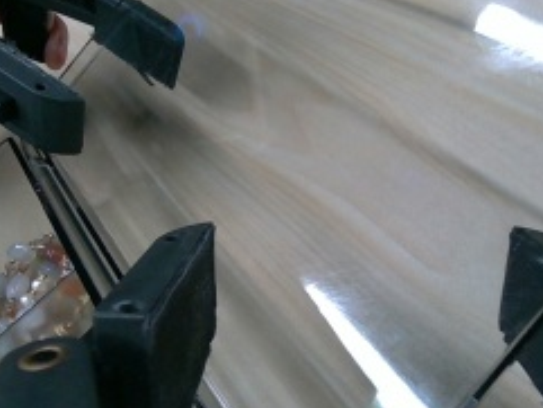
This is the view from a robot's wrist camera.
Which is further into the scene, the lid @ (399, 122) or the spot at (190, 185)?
The spot at (190, 185).
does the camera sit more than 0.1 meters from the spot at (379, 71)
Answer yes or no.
Yes.
